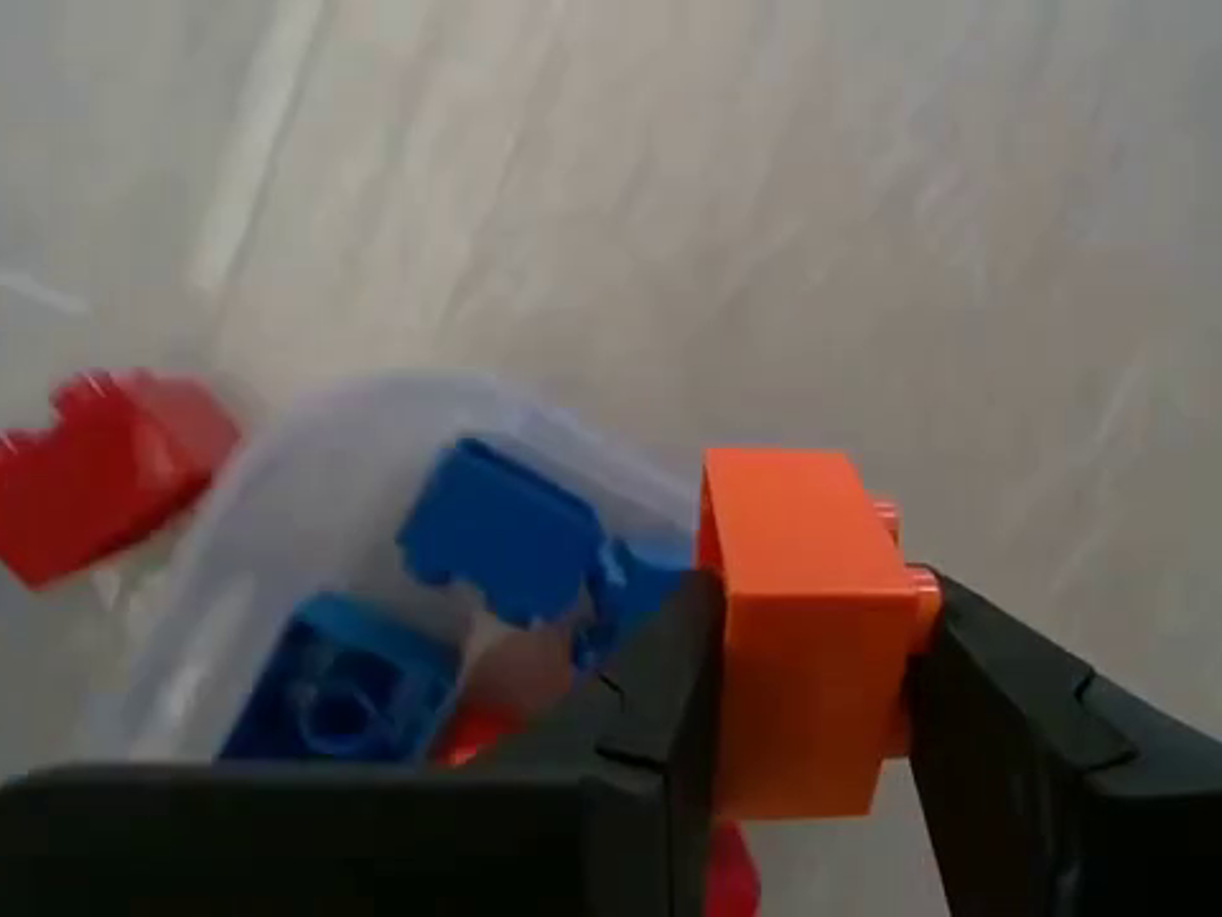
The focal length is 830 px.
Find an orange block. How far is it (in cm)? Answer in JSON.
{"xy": [803, 625], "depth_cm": 7.8}
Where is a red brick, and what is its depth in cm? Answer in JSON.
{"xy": [92, 472], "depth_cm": 13.0}
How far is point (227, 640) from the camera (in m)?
0.168
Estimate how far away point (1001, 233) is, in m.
0.199
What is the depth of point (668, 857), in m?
0.066
